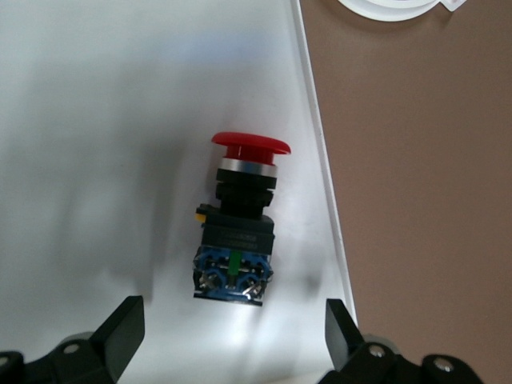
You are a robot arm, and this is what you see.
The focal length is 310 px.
Query: Figure out if the end effector must move up or down in its own image frame to point at the red cap.
Result: Up
Query: Sideways adjustment for the red cap?
Result: Right: 0.6 cm
